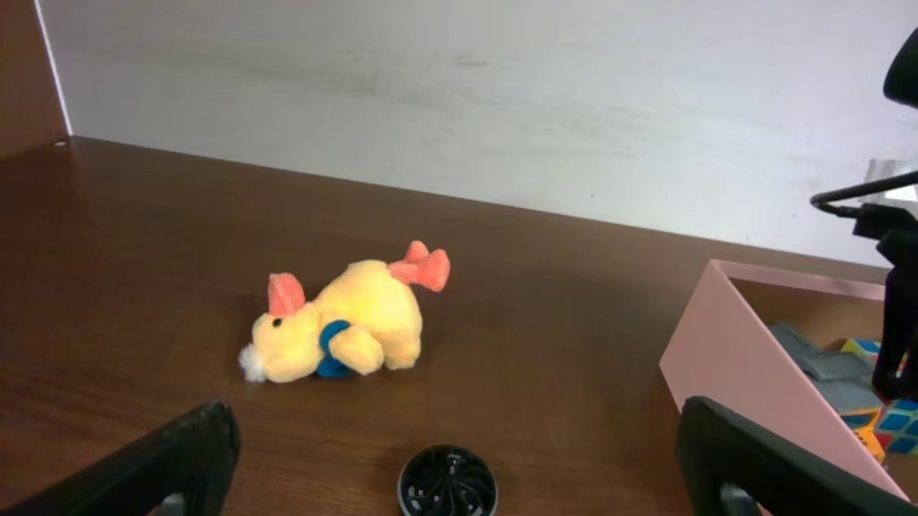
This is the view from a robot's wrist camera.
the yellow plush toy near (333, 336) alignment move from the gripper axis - 3.2 inches left, 4.1 inches down
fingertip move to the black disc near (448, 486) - 0.2 inches left, 5.4 inches down, 3.6 inches forward
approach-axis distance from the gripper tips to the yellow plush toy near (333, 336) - 7.0 inches
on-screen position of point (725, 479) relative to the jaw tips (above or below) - below
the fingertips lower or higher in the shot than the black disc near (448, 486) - higher
